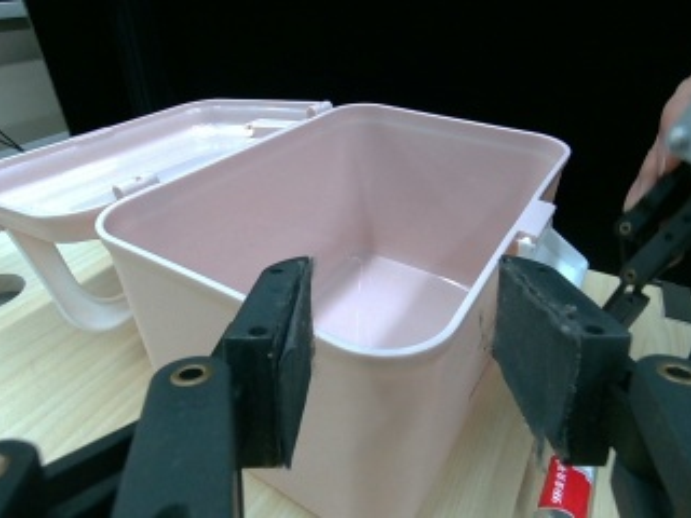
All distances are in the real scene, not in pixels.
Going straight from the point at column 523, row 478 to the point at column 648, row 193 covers 151 millimeters.
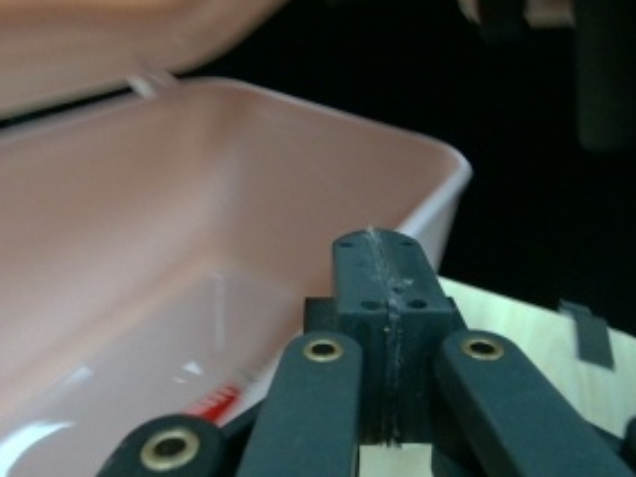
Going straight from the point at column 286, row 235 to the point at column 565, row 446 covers 253 millimeters.
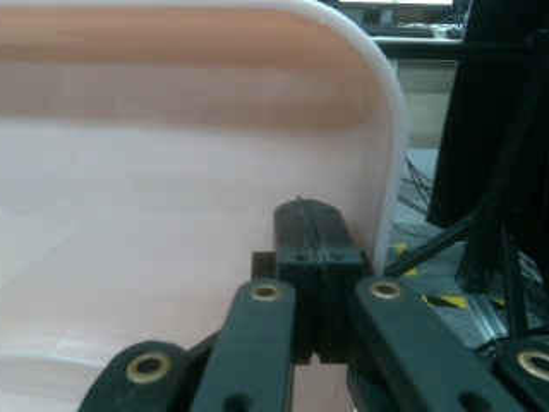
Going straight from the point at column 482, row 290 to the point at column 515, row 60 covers 700 millimeters.
